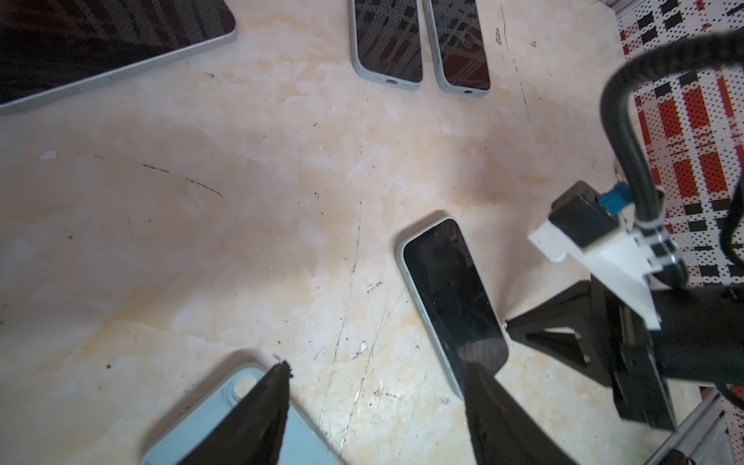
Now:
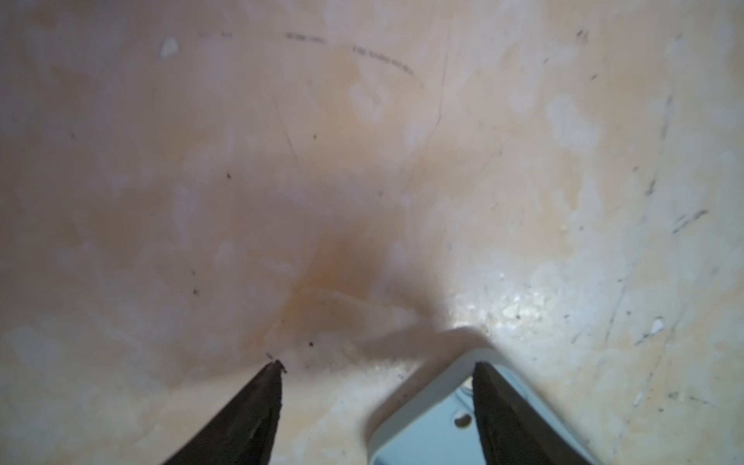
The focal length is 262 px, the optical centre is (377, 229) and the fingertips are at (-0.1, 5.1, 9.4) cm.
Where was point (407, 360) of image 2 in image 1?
[193, 377]
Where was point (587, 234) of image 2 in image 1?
[321, 291]
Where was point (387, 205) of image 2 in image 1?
[194, 266]
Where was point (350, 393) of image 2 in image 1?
[136, 410]
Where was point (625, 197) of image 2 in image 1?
[340, 272]
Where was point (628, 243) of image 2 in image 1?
[344, 297]
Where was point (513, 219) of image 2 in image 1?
[277, 280]
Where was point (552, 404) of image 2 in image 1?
[302, 406]
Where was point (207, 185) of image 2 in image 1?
[48, 241]
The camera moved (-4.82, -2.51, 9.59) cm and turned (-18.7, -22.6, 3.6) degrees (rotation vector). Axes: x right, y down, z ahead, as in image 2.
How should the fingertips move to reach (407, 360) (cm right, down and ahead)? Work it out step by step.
In image 1: (193, 377)
Lens distortion: small
With the camera's turn undone = (193, 377) rotated by (18.7, 22.6, -3.6) degrees = (335, 271)
Shift in y = 271 − 360 = -89 px
Pixels from centre = 271 − 229 = 42 px
Depth = (focal length × move down − pixels from centre × move ahead) / shift = (262 × (-2.51) − 42 × 9.59) / (-89) = (-657.62 − 402.78) / (-89) = -1060.4 / (-89) = 11.9 cm
Right of the camera ≈ 1.3 cm
Down from the camera ≈ 5.6 cm
Offset = (right, down, depth) − fingertips = (1.3, 5.6, 11.9) − (-0.1, 5.1, 9.4) = (1.4, 0.5, 2.5) cm
Between the fingers? no
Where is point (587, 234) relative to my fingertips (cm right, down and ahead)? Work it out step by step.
In image 1: (321, 291)
Lens distortion: small
With the camera's turn undone = (321, 291) rotated by (18.7, 22.6, -3.6) degrees = (428, 203)
Shift in x = 428 − 587 = -159 px
Pixels from centre = 428 − 377 = 51 px
Depth = (focal length × move right − pixels from centre × move ahead) / shift = (262 × (-4.82) − 51 × 9.59) / (-159) = (-1262.84 − 489.09) / (-159) = -1751.93 / (-159) = 11.0 cm
Right of the camera = (x − centre x) × depth / focal length = (587 − 377) × 11.0 / 262 = 8.8 cm
Down from the camera = (y − centre y) × depth / focal length = (234 − 229) × 11.0 / 262 = 0.2 cm
Offset = (right, down, depth) − fingertips = (8.8, 0.2, 11.0) − (-0.1, 5.1, 9.4) = (8.9, -4.9, 1.6) cm
Between the fingers? no
